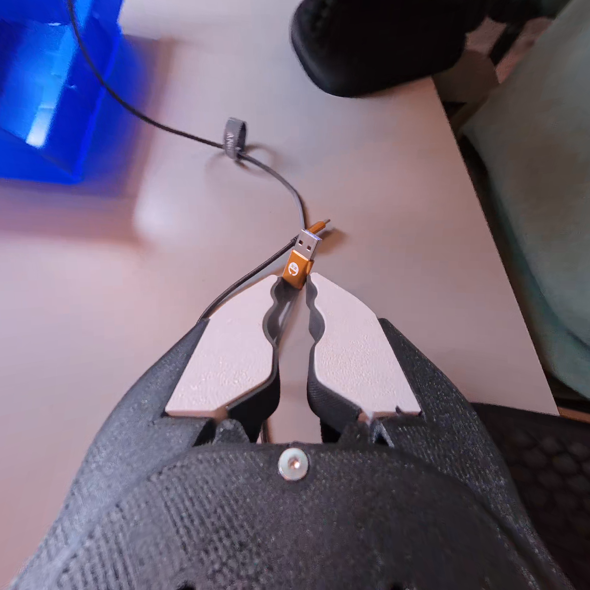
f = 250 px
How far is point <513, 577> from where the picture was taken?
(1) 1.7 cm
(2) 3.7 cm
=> 2
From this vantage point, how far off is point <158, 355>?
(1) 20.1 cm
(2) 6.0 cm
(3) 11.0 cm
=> 1
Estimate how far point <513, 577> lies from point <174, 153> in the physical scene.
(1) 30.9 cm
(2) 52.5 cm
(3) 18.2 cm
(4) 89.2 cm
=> 1
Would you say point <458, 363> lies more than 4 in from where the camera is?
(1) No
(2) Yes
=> 2
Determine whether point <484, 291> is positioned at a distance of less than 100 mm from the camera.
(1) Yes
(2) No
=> 2
